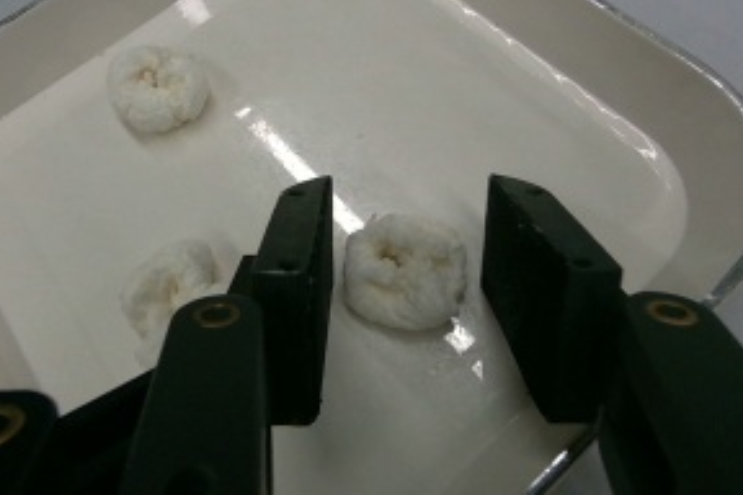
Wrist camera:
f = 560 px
Q: Not the length, the width: how wide is the white puff seen at (403, 253)?
1) 7.9 centimeters
2) 1.2 centimeters
3) 4.2 centimeters
4) 2.2 centimeters
A: 4
Q: Camera-to-tray seen at (421, 68) range?
1) 13.7 centimeters
2) 24.2 centimeters
A: 1
